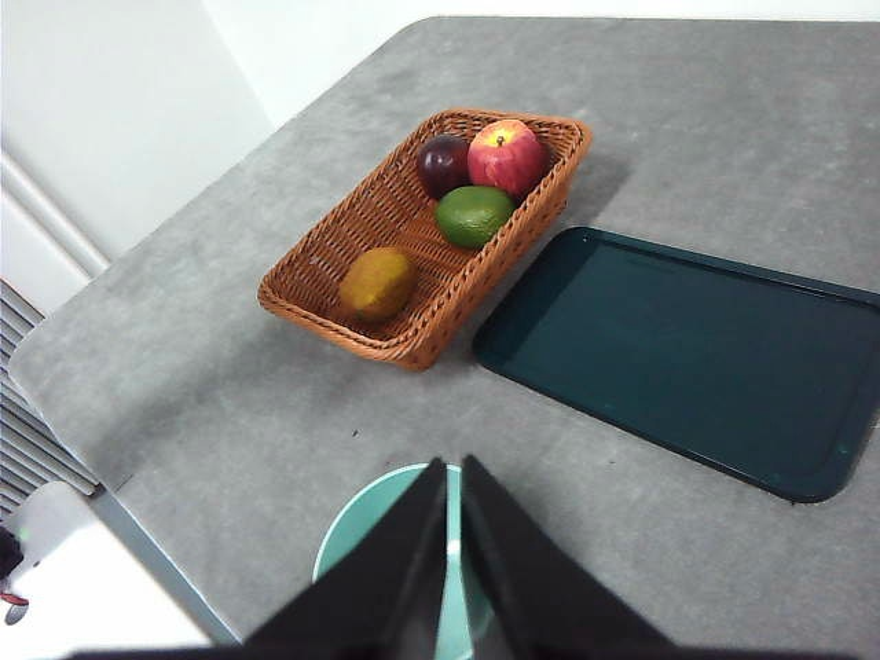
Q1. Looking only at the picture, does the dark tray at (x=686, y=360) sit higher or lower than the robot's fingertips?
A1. The dark tray at (x=686, y=360) is higher in the picture.

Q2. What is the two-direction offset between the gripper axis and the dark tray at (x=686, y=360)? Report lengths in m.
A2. Move 0.163 m right and 0.105 m down.

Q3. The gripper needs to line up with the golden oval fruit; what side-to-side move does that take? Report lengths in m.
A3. Best guess: 0.060 m left.

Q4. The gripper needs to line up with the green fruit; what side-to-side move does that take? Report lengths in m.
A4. Best guess: 0.020 m right.

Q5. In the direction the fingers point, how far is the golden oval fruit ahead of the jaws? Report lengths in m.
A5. Approx. 0.386 m.

